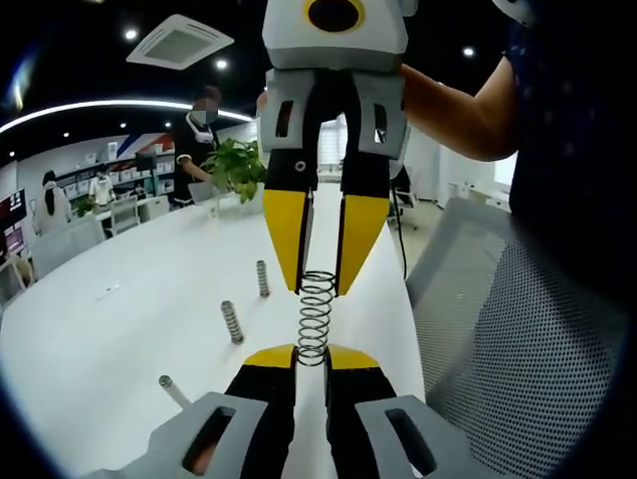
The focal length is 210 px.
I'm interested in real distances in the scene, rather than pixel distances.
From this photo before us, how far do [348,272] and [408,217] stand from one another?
4099 mm

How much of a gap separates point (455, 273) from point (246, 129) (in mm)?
5856

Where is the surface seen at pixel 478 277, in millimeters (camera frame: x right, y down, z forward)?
(203, 46, 210)

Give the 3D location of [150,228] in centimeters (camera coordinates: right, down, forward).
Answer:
(-77.2, -5.6, 75.2)

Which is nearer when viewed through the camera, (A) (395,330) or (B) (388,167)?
(B) (388,167)

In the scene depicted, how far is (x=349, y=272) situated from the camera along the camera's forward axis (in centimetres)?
9.4

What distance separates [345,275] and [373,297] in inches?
9.30

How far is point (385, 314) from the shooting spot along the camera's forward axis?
0.27 metres

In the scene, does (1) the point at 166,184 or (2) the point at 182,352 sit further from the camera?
(1) the point at 166,184

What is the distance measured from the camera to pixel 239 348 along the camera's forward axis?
0.693ft

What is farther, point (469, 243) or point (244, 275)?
point (244, 275)

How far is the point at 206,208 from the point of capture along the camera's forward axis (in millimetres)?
1045

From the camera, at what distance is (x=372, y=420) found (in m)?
0.04

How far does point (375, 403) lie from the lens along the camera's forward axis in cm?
5.2

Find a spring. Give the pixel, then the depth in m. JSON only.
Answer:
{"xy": [230, 320], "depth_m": 0.209}

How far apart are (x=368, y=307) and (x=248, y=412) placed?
26.0 cm

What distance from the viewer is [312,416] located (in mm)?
137

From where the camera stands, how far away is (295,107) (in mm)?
98
